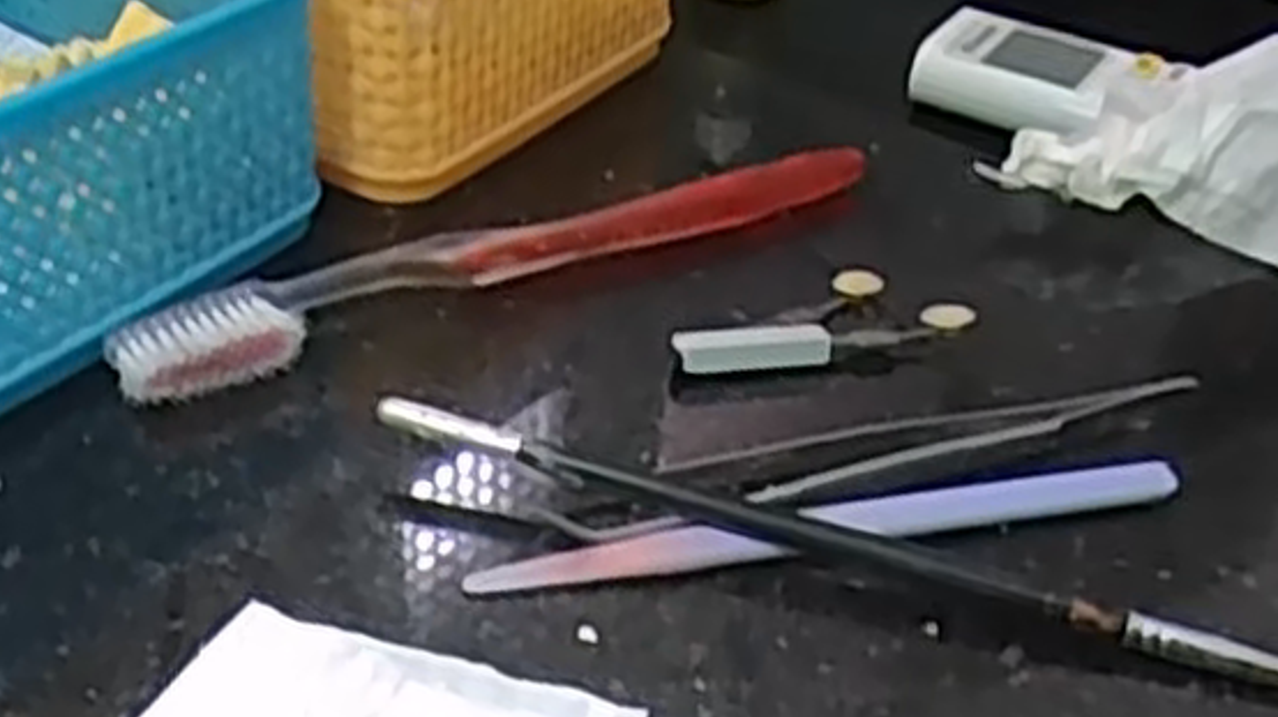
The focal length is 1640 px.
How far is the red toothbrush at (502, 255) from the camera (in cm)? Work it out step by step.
Edges: (115, 378), (851, 147)
Real size parallel to the image plane: about 17.3 cm
Size in the image = sqrt((851 - 115)^2 + (378 - 147)^2) = 771 px
Distance = focal length * real size / size in the image = 1640 * 17.3 / 771 = 36.8 cm
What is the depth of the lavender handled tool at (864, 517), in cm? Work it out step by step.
Edges: (462, 581), (1179, 475)
Real size parallel to the image plane: about 13.5 cm
Size in the image = sqrt((1179 - 462)^2 + (581 - 475)^2) = 725 px
Distance = focal length * real size / size in the image = 1640 * 13.5 / 725 = 30.5 cm
